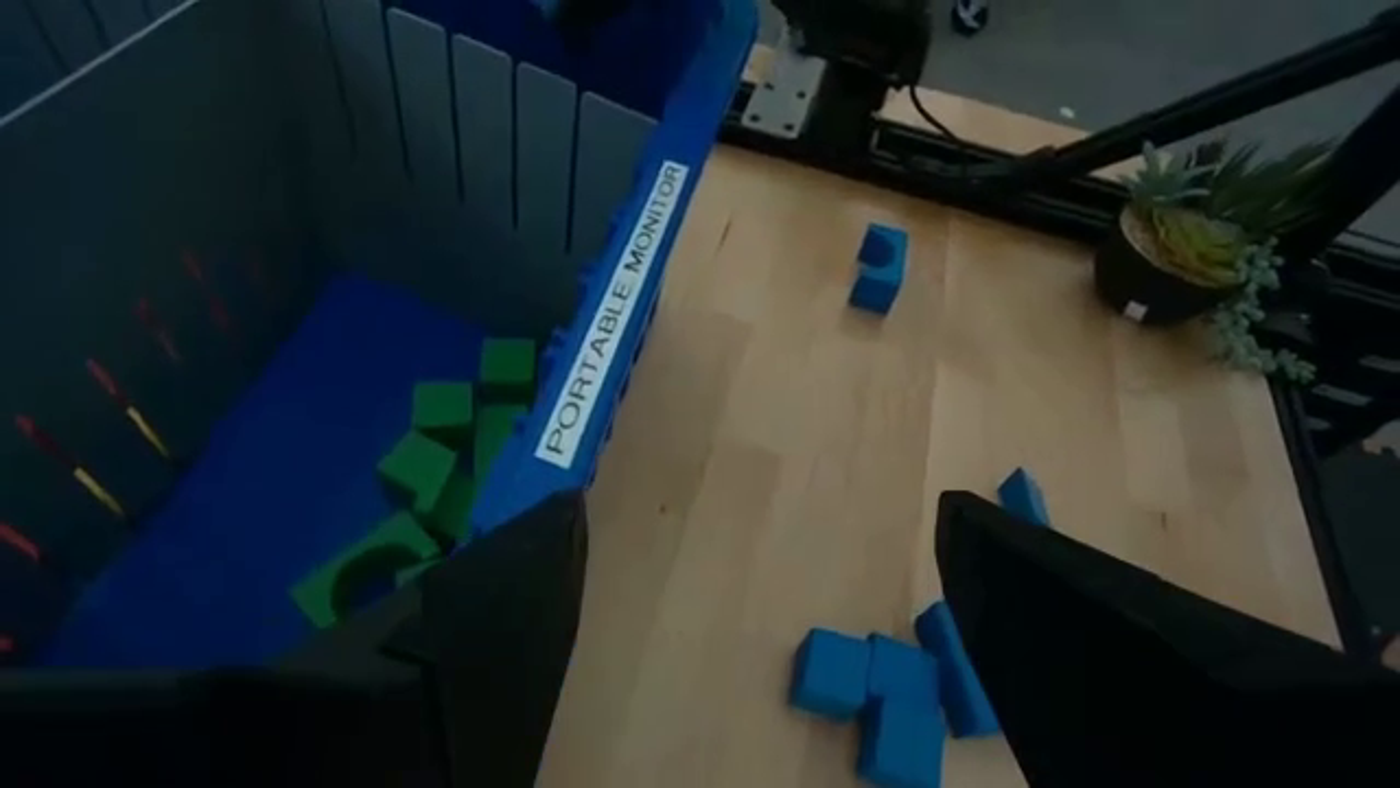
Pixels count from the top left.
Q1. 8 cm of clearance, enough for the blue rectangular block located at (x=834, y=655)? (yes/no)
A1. Yes.

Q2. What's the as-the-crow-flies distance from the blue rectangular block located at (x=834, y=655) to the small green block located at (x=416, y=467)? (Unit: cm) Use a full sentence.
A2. The real-world distance between the blue rectangular block located at (x=834, y=655) and the small green block located at (x=416, y=467) is approximately 22.5 cm.

